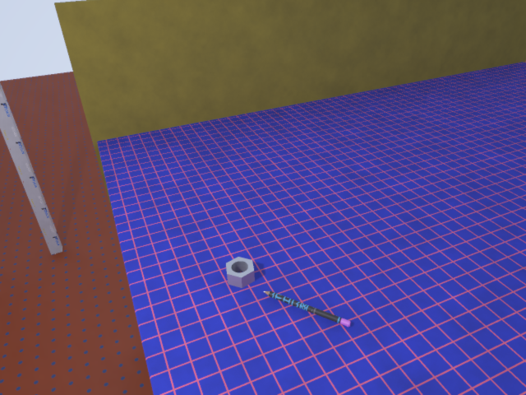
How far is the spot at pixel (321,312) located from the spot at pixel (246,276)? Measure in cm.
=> Roughly 11.5 cm
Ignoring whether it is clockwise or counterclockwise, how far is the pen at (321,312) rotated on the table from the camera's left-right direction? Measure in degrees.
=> Roughly 29 degrees
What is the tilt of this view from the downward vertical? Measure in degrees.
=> Roughly 57 degrees
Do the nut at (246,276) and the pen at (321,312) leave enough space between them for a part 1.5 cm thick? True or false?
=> True
